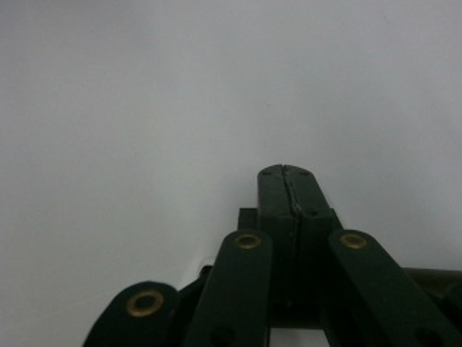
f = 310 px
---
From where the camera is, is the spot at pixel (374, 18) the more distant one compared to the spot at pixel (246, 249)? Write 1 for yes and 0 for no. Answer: 1
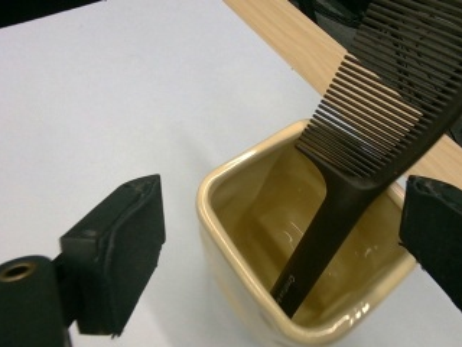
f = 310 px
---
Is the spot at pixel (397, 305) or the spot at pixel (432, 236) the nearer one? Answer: The spot at pixel (432, 236) is closer.
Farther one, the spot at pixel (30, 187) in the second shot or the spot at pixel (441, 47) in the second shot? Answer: The farther one is the spot at pixel (30, 187) in the second shot.
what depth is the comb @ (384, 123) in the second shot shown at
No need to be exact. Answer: The comb @ (384, 123) in the second shot shown sits about 12 cm away.
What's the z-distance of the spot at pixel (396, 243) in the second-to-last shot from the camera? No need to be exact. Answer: Maybe 10 cm.
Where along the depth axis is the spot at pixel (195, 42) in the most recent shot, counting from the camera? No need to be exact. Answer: Looks like 35 cm.
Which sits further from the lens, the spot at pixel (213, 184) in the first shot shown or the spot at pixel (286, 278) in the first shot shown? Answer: The spot at pixel (213, 184) in the first shot shown is more distant.
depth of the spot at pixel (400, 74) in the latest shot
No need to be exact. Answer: 11 cm or so.
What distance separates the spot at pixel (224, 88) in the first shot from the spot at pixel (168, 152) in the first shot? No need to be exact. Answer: It comes to 4 cm.
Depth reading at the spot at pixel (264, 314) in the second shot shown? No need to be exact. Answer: 11 cm or so.
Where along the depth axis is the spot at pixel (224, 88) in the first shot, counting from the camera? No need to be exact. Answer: Roughly 13 cm from the viewpoint.
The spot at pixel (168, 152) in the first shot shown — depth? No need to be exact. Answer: The spot at pixel (168, 152) in the first shot shown sits about 12 cm away.
